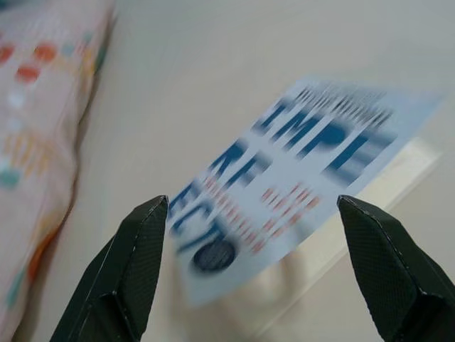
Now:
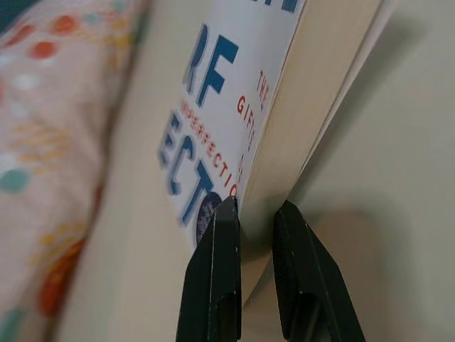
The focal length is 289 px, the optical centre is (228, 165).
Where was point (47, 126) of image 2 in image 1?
[35, 138]
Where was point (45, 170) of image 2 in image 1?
[34, 173]
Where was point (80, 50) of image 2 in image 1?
[58, 75]
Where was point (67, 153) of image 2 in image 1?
[50, 160]
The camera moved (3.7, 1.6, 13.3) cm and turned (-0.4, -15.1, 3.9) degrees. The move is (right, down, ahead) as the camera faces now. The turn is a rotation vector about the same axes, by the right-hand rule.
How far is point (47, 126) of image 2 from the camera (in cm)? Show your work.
Same point in image 1: (35, 138)
Lens distortion: small
Without the rotation = (35, 138) rotated by (0.4, 15.1, -3.9) degrees = (129, 149)
Disparity in x = 129 - 47 = 82 px
Pixels from centre = 129 - 228 = -99 px
Depth = (focal length × move right - pixels from centre × move ahead) / disparity = (289 × 3.7 - (-99) × 13.3) / 82 = (1069.3 - (-1316.7)) / 82 = 2386 / 82 = 29.1 cm
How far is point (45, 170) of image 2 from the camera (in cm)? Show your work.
Same point in image 1: (34, 173)
Lens distortion: small
Without the rotation = (34, 173) rotated by (0.4, 15.1, -3.9) degrees = (131, 179)
Disparity in x = 131 - 45 = 86 px
Pixels from centre = 131 - 228 = -97 px
Depth = (focal length × move right - pixels from centre × move ahead) / disparity = (289 × 3.7 - (-97) × 13.3) / 86 = (1069.3 - (-1290.1)) / 86 = 2359.4 / 86 = 27.4 cm
